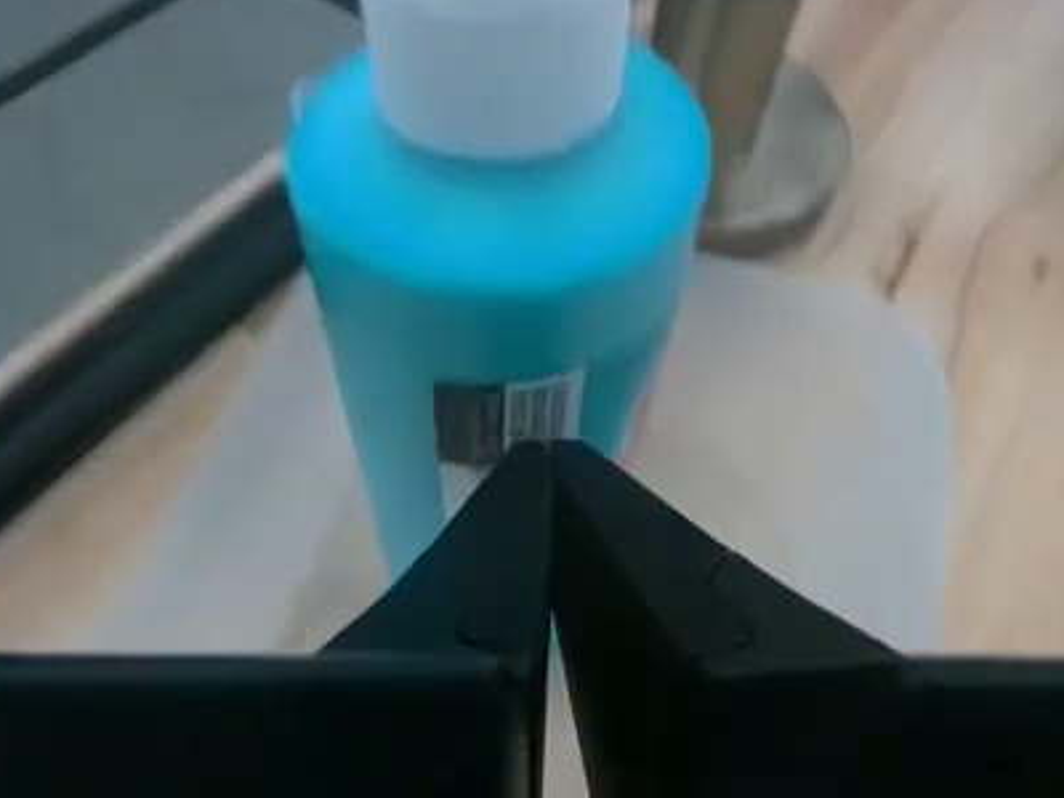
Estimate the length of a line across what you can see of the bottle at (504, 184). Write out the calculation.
True size ≈ 5.5 cm
Opposite edges: (302, 236), (707, 132)
Apparent size = √((707 - 302)² + (236 - 132)²) = 418 px
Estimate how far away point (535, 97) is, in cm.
9.7
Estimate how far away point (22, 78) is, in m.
1.692
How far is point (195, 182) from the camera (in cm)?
151.0
